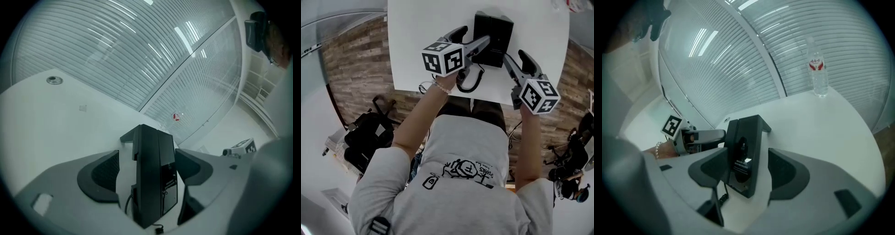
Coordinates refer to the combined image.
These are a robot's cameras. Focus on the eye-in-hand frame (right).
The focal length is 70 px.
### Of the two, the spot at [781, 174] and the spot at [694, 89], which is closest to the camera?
the spot at [781, 174]

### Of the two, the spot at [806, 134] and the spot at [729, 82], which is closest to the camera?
the spot at [806, 134]

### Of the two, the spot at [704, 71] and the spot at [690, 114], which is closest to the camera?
the spot at [704, 71]

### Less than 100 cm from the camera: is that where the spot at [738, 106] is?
yes

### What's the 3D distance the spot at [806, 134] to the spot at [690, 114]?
approximately 147.4 cm

